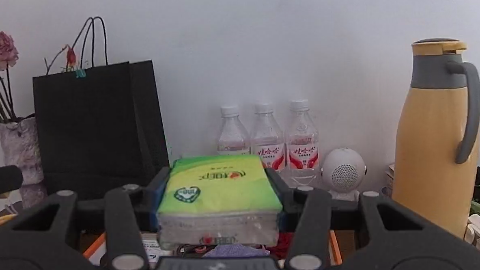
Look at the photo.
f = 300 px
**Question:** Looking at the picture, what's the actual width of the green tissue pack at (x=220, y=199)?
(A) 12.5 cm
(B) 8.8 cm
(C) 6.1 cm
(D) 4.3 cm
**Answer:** D

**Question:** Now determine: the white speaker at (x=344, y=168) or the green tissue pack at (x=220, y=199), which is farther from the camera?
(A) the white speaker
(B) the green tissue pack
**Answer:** A

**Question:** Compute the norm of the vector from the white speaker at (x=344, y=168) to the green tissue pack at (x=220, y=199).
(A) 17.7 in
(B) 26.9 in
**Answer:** A

